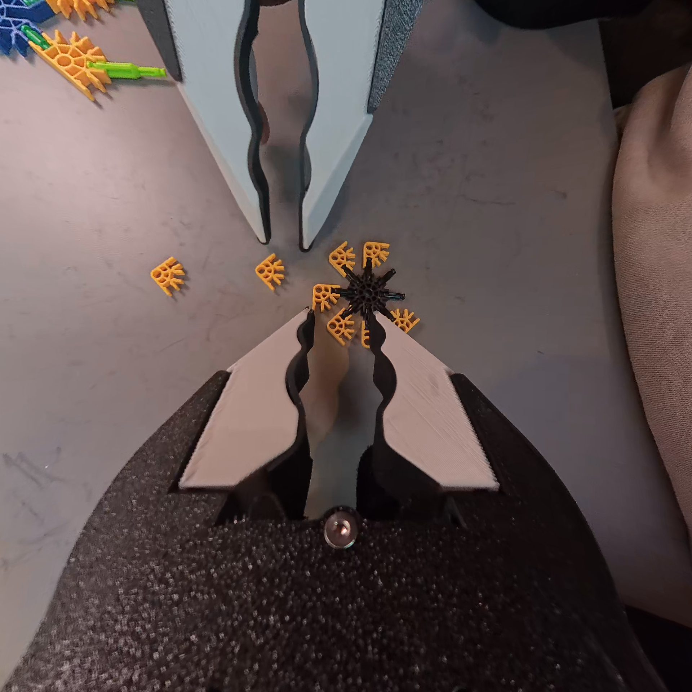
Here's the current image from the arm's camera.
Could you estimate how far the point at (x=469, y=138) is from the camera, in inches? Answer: 7.3 inches
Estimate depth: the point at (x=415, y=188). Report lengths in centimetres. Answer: 17.5 centimetres
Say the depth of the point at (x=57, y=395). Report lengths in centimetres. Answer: 13.3 centimetres
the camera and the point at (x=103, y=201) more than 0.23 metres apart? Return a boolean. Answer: False
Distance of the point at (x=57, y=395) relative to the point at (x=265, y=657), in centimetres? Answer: 15.5 centimetres
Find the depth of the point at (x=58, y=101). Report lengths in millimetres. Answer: 153 millimetres
